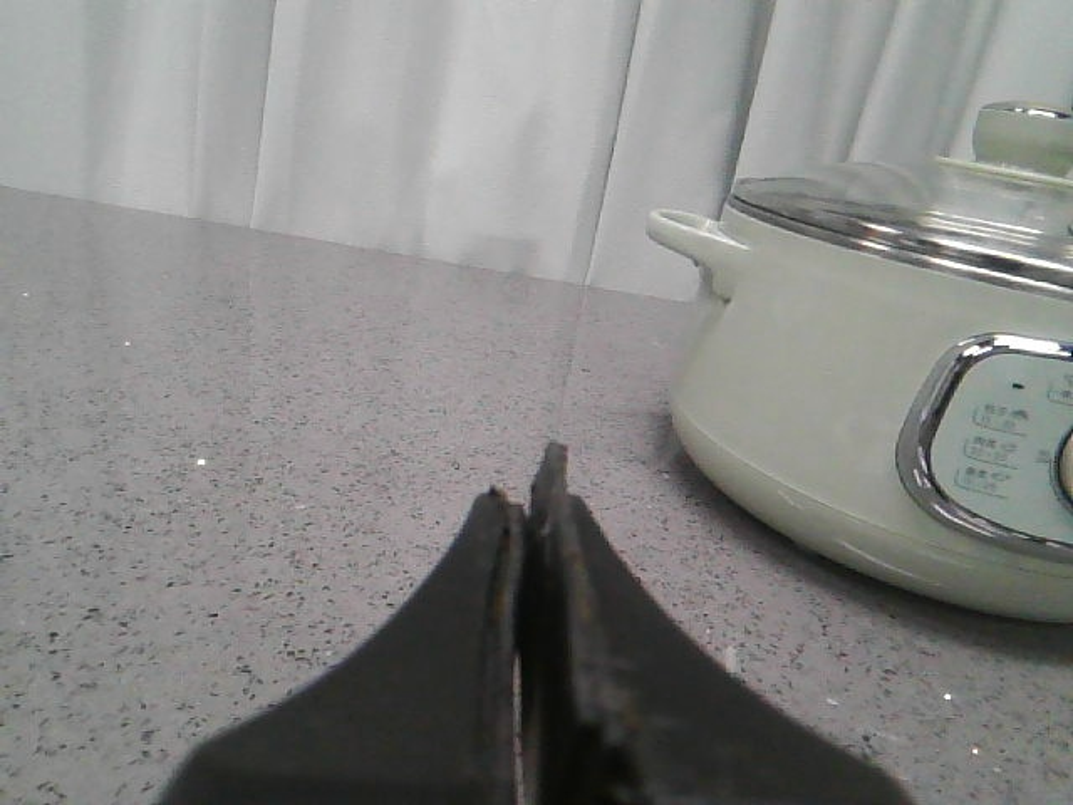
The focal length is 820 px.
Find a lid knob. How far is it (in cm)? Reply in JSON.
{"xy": [1023, 135], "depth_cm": 34.8}
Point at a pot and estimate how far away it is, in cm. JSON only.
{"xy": [874, 389], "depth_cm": 30.0}
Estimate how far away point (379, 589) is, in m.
0.28
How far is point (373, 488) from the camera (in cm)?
34.6
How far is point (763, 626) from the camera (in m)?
0.30
